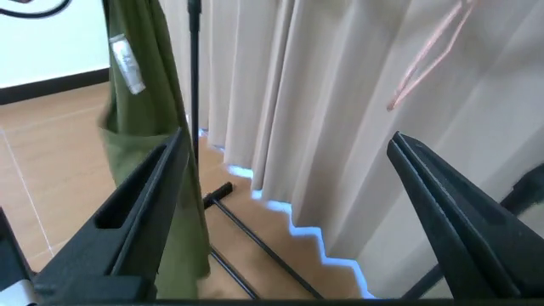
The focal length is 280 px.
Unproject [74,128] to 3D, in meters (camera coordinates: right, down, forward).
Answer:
(-1.012, -0.129, 1.408)

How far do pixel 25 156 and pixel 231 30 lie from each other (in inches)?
44.95

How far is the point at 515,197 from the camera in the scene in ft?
1.11

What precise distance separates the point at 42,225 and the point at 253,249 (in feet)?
2.61

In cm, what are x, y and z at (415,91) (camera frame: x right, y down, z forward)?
(32.2, -14.0, 61.9)

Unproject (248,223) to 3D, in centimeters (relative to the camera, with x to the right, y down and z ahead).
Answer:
(-9.0, 27.5, 110.2)

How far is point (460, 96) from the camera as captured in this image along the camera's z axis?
1.756ft

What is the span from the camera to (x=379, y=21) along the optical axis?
0.54 m

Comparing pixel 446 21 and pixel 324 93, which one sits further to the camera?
pixel 324 93

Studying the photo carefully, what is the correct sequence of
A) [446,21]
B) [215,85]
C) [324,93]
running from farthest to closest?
[215,85] > [324,93] > [446,21]

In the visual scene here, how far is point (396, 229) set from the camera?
0.81 meters

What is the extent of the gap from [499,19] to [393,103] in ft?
0.82

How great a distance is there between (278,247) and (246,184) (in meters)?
0.33

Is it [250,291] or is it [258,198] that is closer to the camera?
[250,291]

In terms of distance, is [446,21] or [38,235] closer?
[446,21]

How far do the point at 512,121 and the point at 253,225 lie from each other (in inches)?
33.74

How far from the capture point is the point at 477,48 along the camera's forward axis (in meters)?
0.49

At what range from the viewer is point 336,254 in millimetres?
1032

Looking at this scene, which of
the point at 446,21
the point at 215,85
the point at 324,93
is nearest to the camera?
the point at 446,21

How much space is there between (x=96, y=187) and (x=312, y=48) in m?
1.05

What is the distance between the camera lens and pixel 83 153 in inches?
50.96

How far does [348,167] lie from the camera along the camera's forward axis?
2.744ft

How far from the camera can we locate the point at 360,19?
0.58 metres
